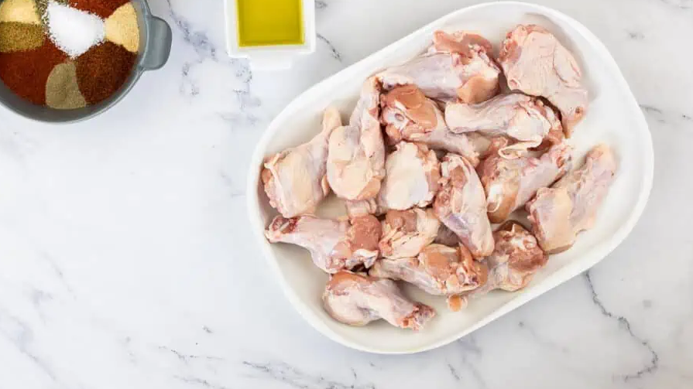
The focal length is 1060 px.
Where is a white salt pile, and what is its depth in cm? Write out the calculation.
Location: (73, 29)
Edge pixels: (45, 14), (101, 42)
Span in pixels = √((101 - 45)² + (42 - 14)²) = 63 px
Real span ≈ 4.8 cm
Depth = focal length · real span / span in pixels = 1060 · 4.8 / 63 = 80.8 cm
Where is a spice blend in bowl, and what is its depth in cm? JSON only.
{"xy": [65, 36], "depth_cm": 80.7}
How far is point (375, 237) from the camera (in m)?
0.800
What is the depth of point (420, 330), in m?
0.807
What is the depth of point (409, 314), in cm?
79.2
